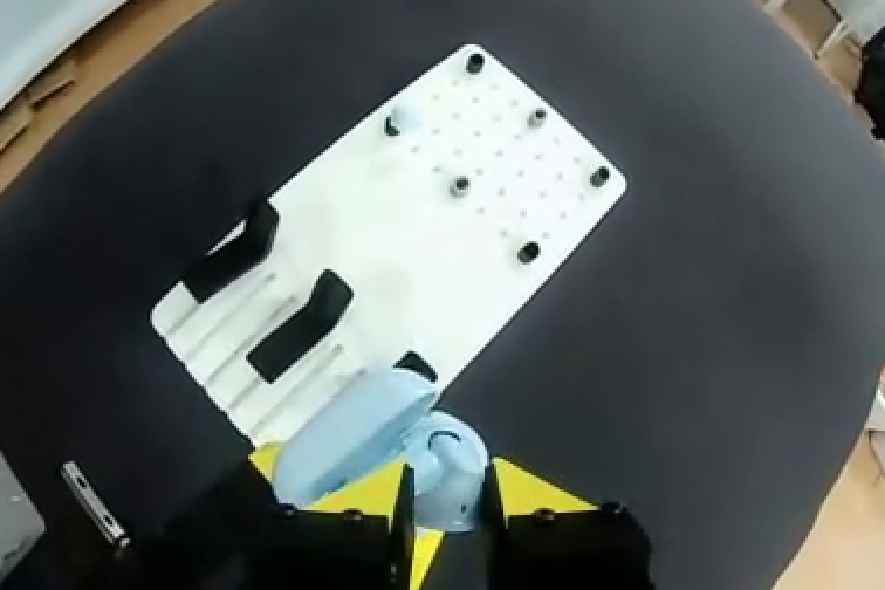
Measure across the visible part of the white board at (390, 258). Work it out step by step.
Real span: about 15.9 cm
Opposite edges: (305, 167), (478, 352)
Span in the image = sqrt((478 - 305)^2 + (352 - 167)^2) = 253 px
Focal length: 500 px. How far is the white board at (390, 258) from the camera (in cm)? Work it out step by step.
Depth = focal length * real span / span in the image = 500 * 15.9 / 253 = 31.4 cm
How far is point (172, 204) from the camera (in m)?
0.282
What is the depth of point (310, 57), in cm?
32.1
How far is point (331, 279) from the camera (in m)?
0.249
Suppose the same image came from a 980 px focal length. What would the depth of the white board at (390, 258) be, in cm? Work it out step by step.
Depth = focal length * real span / span in the image = 980 * 15.9 / 253 = 61.6 cm
